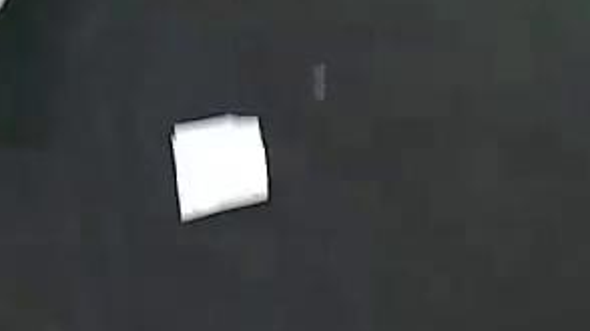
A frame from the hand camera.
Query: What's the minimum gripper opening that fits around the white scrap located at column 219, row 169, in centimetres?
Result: roughly 2.3 centimetres
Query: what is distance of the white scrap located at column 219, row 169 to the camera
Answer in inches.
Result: roughly 8.7 inches
